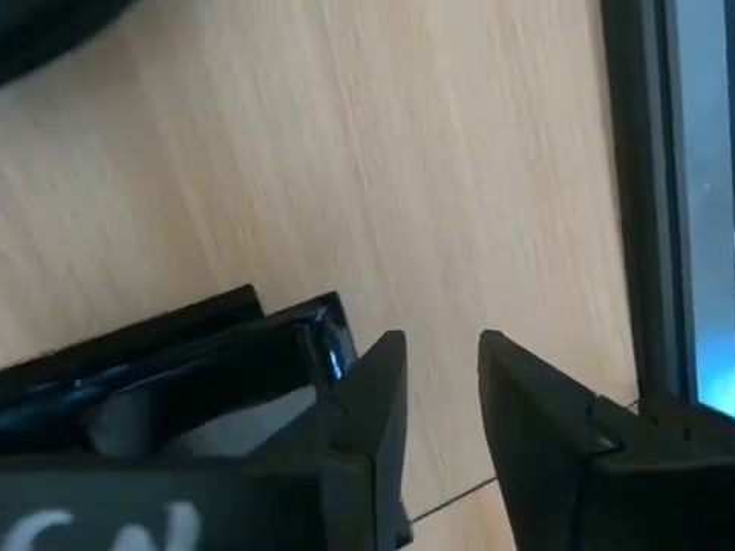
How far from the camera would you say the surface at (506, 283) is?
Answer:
0.174 m.
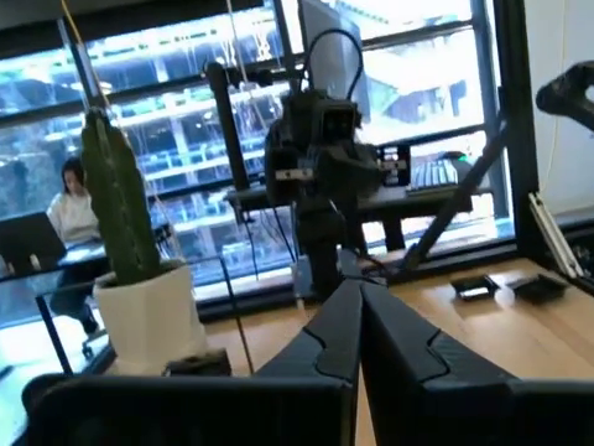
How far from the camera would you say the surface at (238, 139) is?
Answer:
1.279 m.
